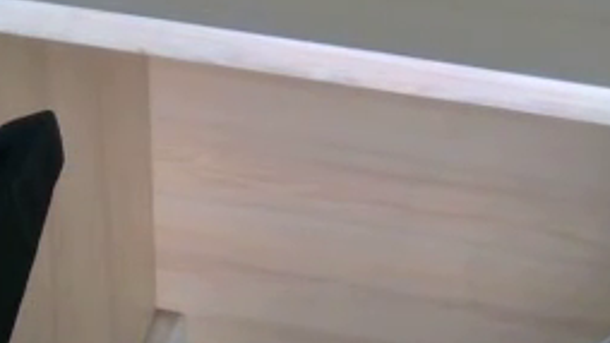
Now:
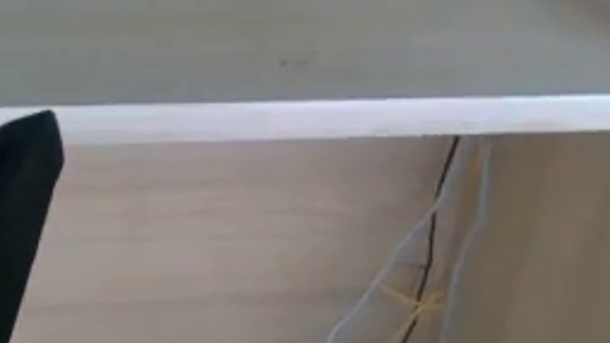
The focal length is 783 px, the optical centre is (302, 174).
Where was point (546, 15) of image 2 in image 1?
out of view
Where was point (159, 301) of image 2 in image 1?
[403, 293]
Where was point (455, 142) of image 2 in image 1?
out of view
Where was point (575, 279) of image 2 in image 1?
out of view
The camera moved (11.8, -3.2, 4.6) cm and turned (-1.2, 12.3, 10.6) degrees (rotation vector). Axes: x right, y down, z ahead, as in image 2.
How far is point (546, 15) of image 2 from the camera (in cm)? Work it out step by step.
Same point in image 1: out of view, so can't triangulate
Depth ≈ 38.2 cm
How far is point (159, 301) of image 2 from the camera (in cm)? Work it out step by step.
Same point in image 1: (403, 293)
Lens distortion: small
Corrected for the turn = (403, 293) rotated by (1.2, -12.3, -10.6) degrees = (254, 271)
Disparity in x = 254 - 159 = 95 px
Pixels from centre = 254 - 302 = -48 px
Depth = (focal length * move right - pixels from centre * move ahead) / disparity = (783 * 11.8 - (-48) * 4.6) / 95 = (9239.4 - (-220.8)) / 95 = 9460.2 / 95 = 99.6 cm
